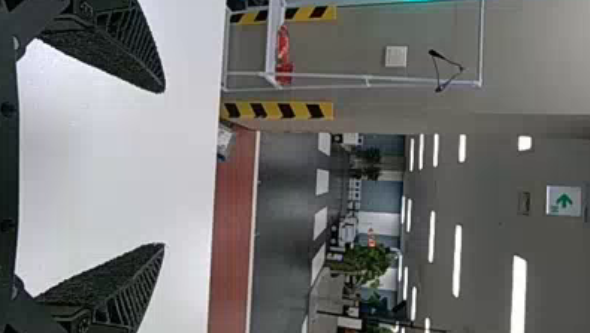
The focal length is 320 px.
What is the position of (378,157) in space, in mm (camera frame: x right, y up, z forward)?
(3676, 393, 14329)

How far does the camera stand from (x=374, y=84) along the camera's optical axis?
6.403 feet

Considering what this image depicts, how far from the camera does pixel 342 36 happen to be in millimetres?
2045

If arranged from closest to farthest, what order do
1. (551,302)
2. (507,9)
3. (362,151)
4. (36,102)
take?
(36,102)
(507,9)
(551,302)
(362,151)

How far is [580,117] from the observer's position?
1.78 meters

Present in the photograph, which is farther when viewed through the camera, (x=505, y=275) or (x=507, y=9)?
(x=505, y=275)

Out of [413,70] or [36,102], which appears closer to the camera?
[36,102]

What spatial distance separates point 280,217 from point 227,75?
2.48 meters

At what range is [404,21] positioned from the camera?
1964 mm

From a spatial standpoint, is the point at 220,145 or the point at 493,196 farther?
the point at 493,196

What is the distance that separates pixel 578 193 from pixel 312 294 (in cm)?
519.2

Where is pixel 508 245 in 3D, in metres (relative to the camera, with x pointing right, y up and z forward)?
(2.592, -0.963, 3.932)

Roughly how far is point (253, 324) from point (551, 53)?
3430 mm

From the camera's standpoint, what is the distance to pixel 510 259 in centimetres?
385.3

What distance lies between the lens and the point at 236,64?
2.18 m

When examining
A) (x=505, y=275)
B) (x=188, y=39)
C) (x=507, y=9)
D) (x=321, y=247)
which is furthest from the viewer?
(x=321, y=247)

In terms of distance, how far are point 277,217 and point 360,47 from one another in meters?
2.61

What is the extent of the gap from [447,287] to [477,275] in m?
1.86

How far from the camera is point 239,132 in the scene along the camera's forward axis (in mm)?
2823

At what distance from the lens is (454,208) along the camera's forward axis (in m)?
6.44

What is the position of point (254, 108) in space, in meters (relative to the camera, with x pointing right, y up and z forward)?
(-0.272, 0.391, 2.170)

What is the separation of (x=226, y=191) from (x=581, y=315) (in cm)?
298.5

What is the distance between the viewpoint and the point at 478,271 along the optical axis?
4.89m
